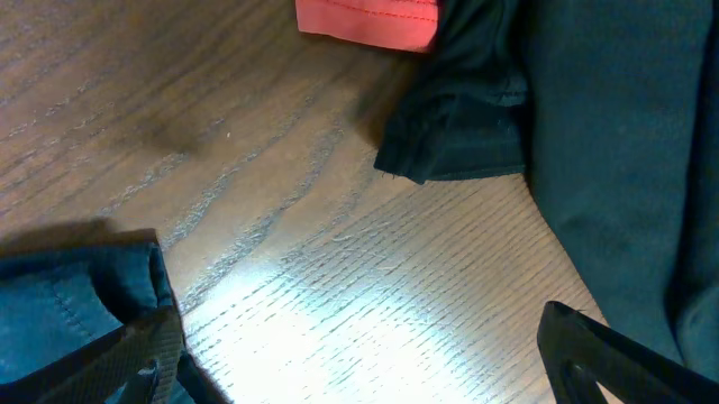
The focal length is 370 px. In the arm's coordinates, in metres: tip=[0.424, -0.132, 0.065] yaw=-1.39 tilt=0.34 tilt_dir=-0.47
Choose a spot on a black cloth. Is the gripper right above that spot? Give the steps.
Black cloth: at (622, 161)
Going straight down, the gripper lands at: (322, 249)
Gap right in the image ≈ 0.139 m
Gap up in the image ≈ 0.042 m
Image right, in the arm's axes = (cos(yaw), sin(yaw)) = (cos(-1.39), sin(-1.39)) = (0.180, -0.984)
Image up, in the arm's axes = (-sin(yaw), cos(yaw)) = (0.984, 0.180)
Move = gap right * image right + gap up * image up = 0.139 * (0.180, -0.984) + 0.042 * (0.984, 0.180) = (0.066, -0.129) m
Goal = tip + move = (0.424, -0.132) + (0.066, -0.129) = (0.490, -0.261) m
Length of the move = sqrt(0.066^2 + (-0.129)^2) = 0.145 m
Lined up (within 0.02 m)? 0.145 >= 0.02, so no
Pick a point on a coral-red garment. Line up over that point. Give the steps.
Coral-red garment: at (393, 24)
Going straight down, the gripper lands at: (322, 249)
Gap right in the image ≈ 0.026 m
Gap up in the image ≈ 0.095 m
Image right, in the arm's axes = (cos(yaw), sin(yaw)) = (cos(-1.39), sin(-1.39)) = (0.180, -0.984)
Image up, in the arm's axes = (-sin(yaw), cos(yaw)) = (0.984, 0.180)
Move = gap right * image right + gap up * image up = 0.026 * (0.180, -0.984) + 0.095 * (0.984, 0.180) = (0.098, -0.008) m
Goal = tip + move = (0.424, -0.132) + (0.098, -0.008) = (0.522, -0.140) m
Length of the move = sqrt(0.098^2 + (-0.008)^2) = 0.098 m
Lined up before the move (within 0.02 m)? 0.098 >= 0.02, so no
